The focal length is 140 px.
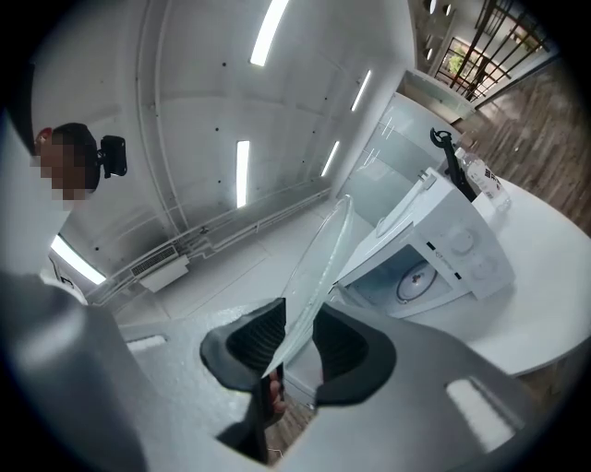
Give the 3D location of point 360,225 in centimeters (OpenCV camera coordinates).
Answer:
(197.0, -23.4, 427.3)

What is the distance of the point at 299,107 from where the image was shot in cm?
227.9

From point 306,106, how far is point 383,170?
2.576 m

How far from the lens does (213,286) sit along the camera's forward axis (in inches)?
86.79

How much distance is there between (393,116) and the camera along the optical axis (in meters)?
2.493

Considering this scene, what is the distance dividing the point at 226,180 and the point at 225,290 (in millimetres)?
2022

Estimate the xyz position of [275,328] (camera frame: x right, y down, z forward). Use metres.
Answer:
(-0.017, 0.071, 0.091)

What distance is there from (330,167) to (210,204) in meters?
3.750

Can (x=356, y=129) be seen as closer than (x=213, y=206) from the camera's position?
No

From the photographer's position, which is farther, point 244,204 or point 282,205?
point 282,205

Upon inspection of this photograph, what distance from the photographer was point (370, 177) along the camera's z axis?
3.683 metres

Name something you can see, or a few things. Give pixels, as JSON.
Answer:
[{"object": "plate", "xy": [315, 277]}, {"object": "microwave", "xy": [434, 259]}]

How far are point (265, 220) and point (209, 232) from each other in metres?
1.146

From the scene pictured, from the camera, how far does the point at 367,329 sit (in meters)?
0.060

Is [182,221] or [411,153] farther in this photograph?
[411,153]

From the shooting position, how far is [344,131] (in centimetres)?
346.3

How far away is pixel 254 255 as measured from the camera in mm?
2786

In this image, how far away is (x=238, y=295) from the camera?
7.391 feet
